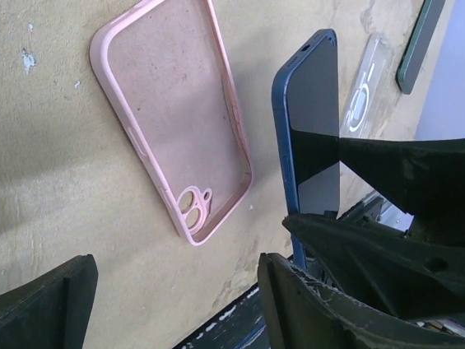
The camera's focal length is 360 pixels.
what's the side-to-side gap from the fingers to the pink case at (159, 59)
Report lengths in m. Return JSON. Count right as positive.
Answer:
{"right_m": -0.012}
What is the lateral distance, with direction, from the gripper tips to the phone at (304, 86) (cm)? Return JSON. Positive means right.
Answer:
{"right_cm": 6.2}
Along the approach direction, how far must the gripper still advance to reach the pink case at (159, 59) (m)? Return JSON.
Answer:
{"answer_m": 0.097}
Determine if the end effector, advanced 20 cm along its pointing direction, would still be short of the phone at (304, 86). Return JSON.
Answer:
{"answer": false}
